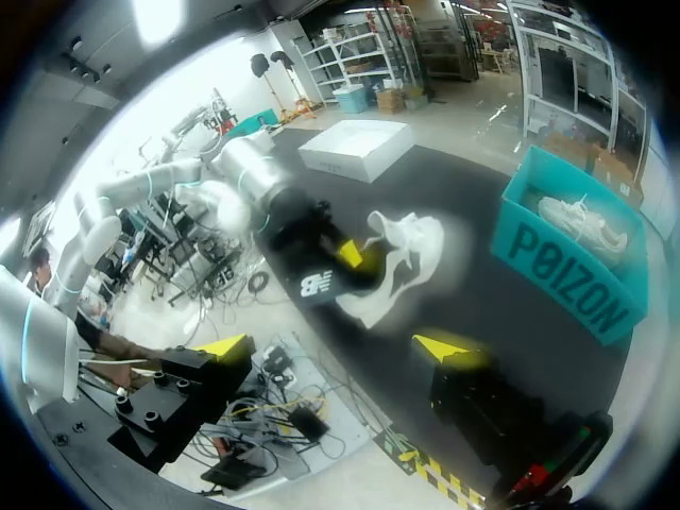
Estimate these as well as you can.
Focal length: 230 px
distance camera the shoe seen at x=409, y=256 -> 416 millimeters
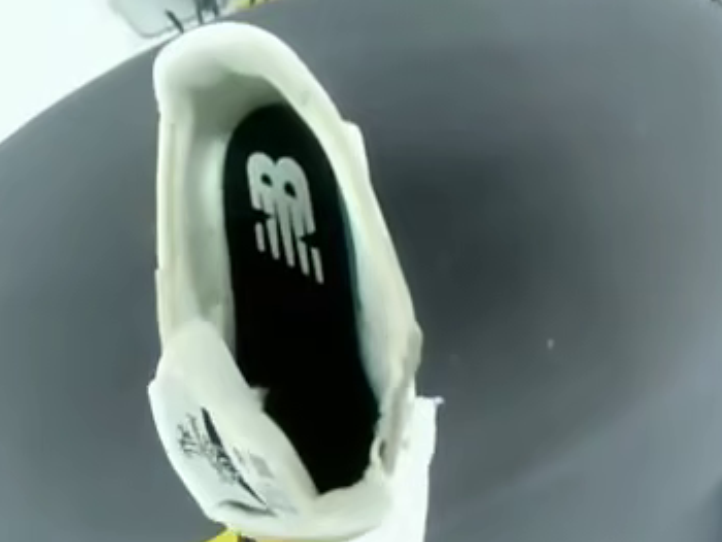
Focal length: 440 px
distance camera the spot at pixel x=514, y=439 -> 228 millimeters
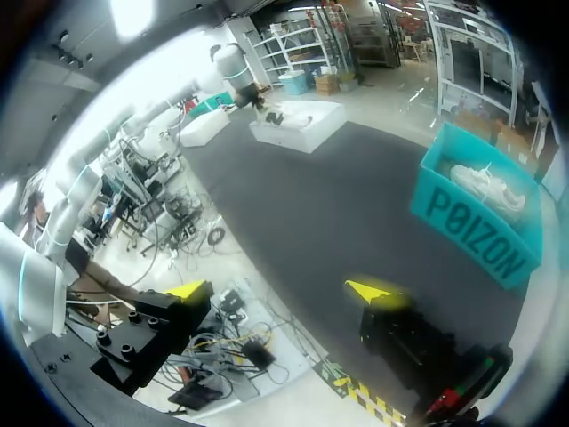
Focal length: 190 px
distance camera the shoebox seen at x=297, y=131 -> 655 millimeters
